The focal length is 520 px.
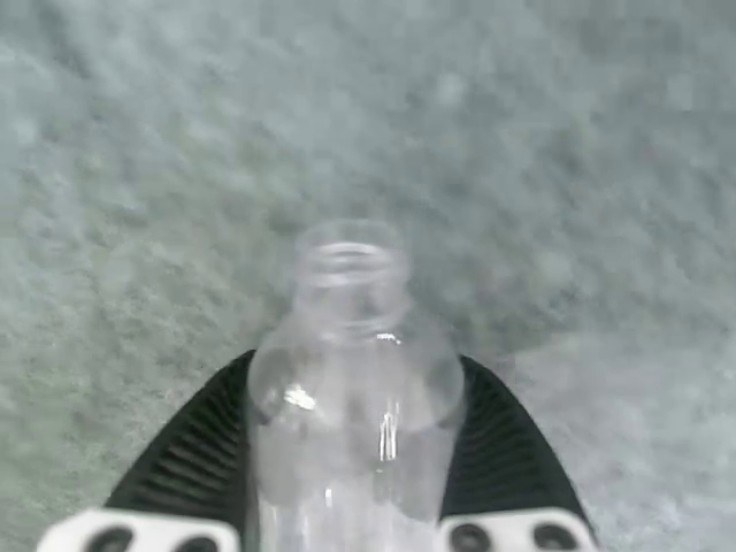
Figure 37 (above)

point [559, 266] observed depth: 10.7 centimeters
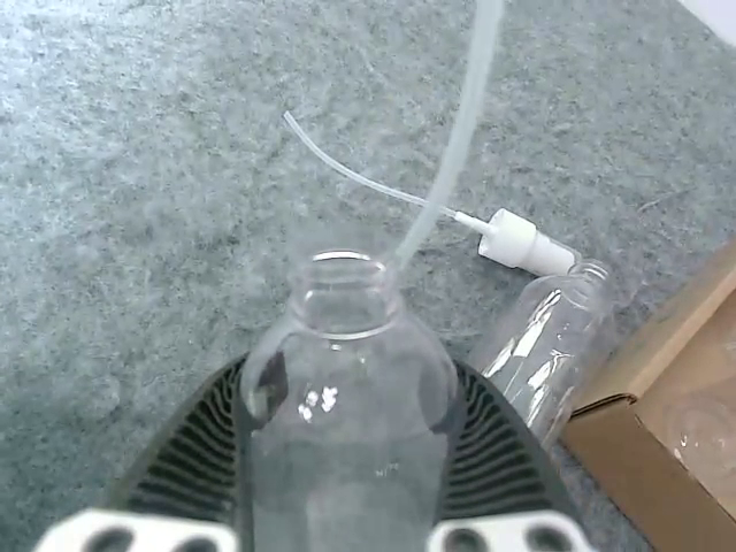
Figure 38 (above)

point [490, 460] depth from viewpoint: 9.4 centimeters
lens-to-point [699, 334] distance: 23.9 centimeters
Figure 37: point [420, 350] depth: 10.7 centimeters
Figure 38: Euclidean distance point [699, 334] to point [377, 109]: 18.7 centimeters
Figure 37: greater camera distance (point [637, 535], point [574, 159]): point [637, 535]
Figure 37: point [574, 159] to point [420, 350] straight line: 4.8 centimeters
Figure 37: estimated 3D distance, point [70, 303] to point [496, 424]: 9.5 centimeters
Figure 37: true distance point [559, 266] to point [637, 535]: 8.4 centimeters
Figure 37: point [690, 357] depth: 11.5 centimeters
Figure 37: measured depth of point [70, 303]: 11.6 centimeters
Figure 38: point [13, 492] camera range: 16.2 centimeters
